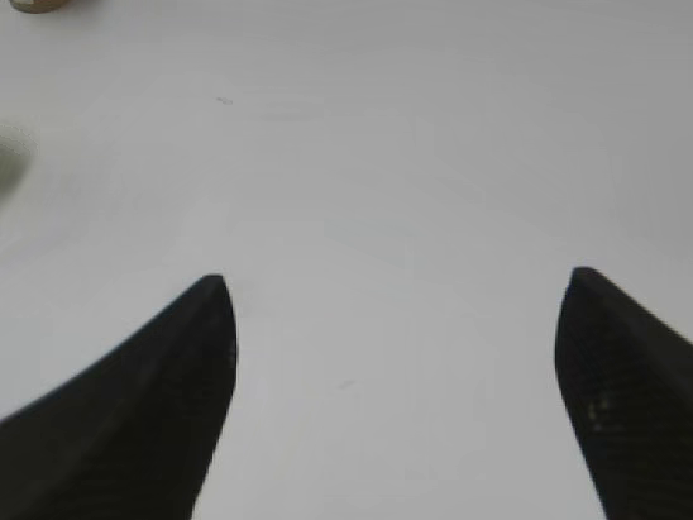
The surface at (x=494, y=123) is 0.000 m above the table.
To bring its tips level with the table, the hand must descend 0.204 m.
